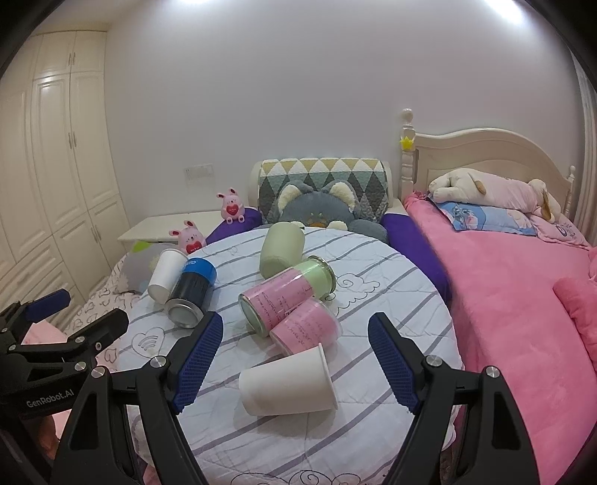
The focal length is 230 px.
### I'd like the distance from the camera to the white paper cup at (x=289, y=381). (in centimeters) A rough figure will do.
Looks like 19 cm.

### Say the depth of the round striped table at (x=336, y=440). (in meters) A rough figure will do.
I'd estimate 0.17 m.

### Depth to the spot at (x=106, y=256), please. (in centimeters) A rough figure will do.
I'd say 151 cm.

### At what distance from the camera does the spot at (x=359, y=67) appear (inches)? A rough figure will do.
I'd estimate 35 in.

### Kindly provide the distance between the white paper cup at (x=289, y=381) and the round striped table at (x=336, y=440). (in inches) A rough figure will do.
My estimate is 3 in.

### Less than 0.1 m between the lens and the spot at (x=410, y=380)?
yes

